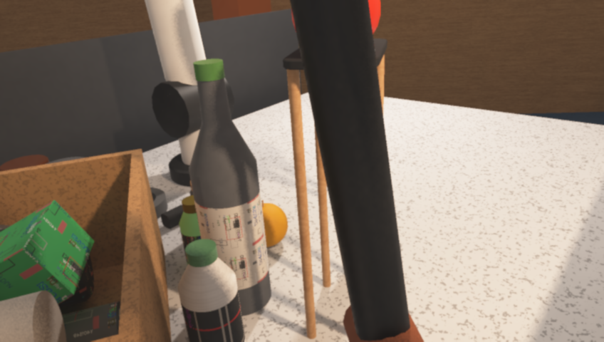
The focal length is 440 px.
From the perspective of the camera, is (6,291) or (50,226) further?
(50,226)

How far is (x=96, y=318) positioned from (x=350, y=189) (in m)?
0.333

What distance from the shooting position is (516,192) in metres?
0.786

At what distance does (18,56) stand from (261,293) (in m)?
0.762

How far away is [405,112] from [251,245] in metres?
0.864

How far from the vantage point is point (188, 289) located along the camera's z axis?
0.434 m

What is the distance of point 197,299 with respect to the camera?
1.408 ft

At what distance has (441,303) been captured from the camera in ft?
1.776

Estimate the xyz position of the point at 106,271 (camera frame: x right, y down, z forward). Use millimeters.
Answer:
(-282, 145, 641)

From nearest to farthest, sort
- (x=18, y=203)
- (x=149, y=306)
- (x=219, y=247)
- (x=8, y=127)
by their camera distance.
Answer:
1. (x=149, y=306)
2. (x=219, y=247)
3. (x=18, y=203)
4. (x=8, y=127)

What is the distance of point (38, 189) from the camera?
22.86 inches

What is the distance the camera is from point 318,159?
1.673ft

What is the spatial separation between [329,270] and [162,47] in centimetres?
52.5

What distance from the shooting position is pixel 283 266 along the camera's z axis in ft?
2.073

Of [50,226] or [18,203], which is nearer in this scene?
[50,226]

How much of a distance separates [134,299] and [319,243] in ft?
1.270

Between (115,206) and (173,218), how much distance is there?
0.130 meters

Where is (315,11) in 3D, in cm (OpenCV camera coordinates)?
(0.7, -8.3, 23.2)

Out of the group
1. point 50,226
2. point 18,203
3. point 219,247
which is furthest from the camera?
point 18,203

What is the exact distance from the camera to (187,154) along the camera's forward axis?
89.7cm

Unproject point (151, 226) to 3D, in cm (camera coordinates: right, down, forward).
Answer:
(-18.1, 6.7, 53.5)

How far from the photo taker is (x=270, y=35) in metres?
1.468

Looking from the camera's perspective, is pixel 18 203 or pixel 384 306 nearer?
pixel 384 306
